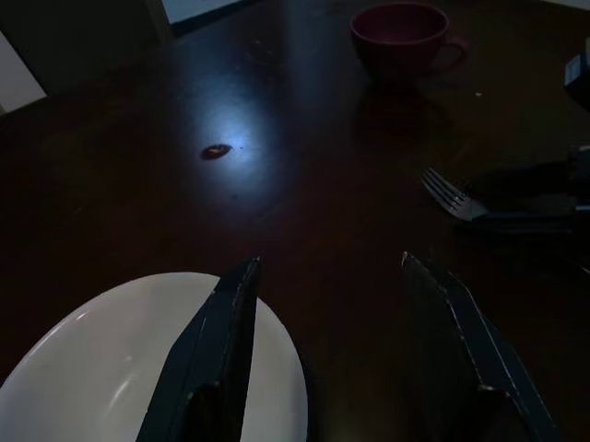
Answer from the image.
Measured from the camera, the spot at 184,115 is 16.2 in away.
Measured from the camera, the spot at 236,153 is 14.3 in away.
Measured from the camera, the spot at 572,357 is 8.4 in away.
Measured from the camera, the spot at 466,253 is 10.6 in away.
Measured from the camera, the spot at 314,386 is 8.7 in away.
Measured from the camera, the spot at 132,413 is 8.2 in away.
